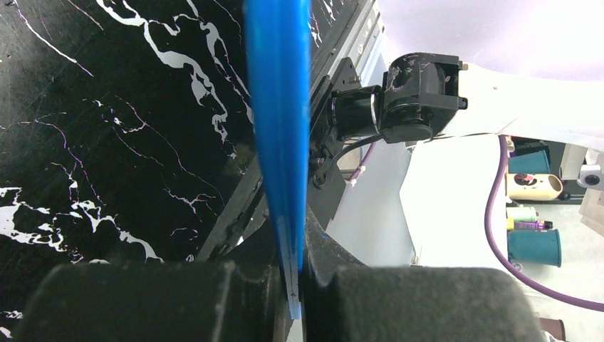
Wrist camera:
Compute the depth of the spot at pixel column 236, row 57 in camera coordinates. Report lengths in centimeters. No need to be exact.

About 27 cm from the camera.

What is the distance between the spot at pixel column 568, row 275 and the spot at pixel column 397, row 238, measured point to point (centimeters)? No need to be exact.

About 223 cm apart.

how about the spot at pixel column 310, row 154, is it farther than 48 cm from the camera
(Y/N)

N.

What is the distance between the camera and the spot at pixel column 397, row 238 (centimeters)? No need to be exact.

Somewhere near 64 cm.

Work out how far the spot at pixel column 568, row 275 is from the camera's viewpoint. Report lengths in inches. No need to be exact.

I'd estimate 81 in.

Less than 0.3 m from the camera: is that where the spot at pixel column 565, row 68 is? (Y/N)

N.

